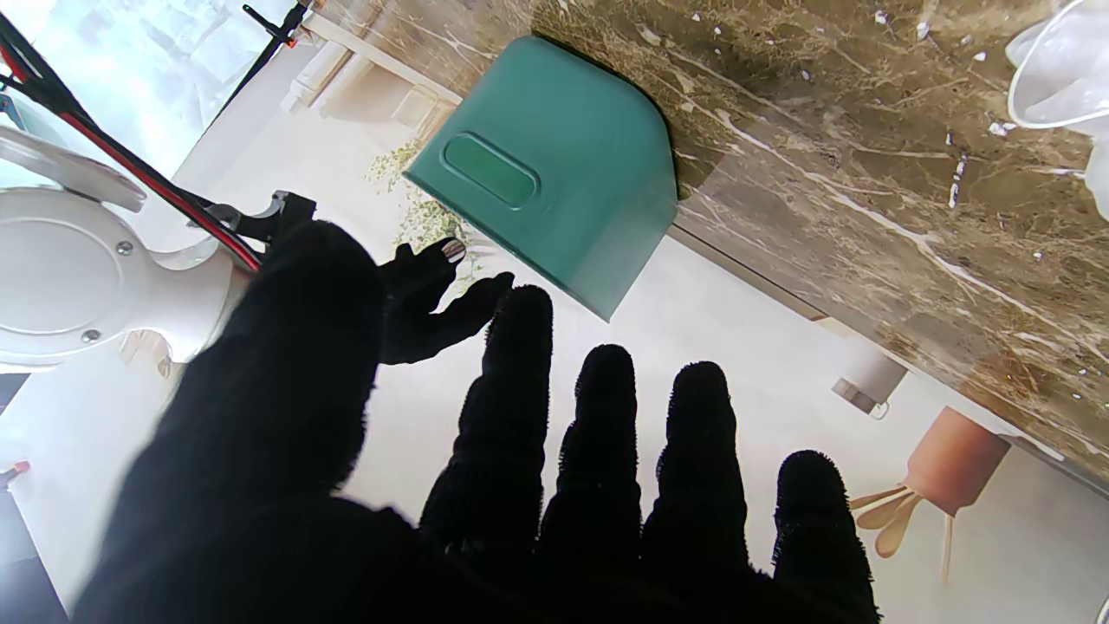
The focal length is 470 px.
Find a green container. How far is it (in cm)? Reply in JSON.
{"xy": [544, 161], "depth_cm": 32.2}
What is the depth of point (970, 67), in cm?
16.2
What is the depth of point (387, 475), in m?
0.75
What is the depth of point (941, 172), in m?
0.21
